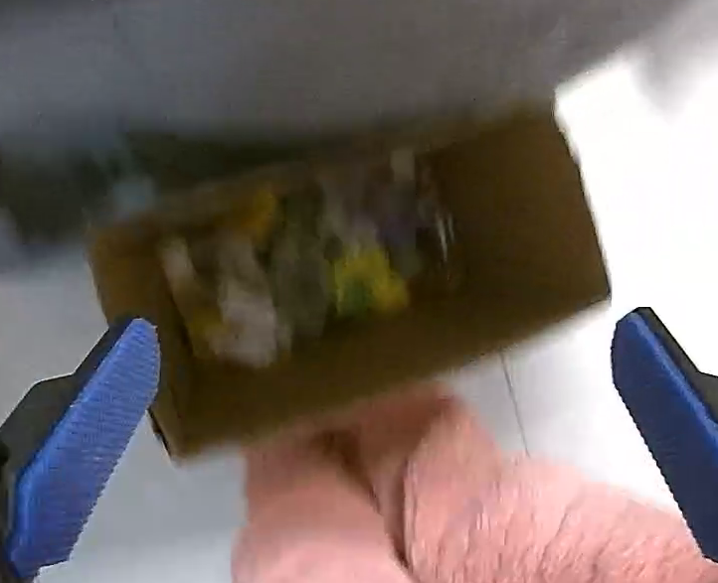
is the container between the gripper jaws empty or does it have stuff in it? has stuff in it
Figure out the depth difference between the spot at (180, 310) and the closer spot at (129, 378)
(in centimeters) 57.9
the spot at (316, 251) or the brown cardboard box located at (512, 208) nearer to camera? brown cardboard box located at (512, 208)
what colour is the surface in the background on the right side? plain white
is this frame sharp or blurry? It's blurry, especially around the mixed items in the middle.
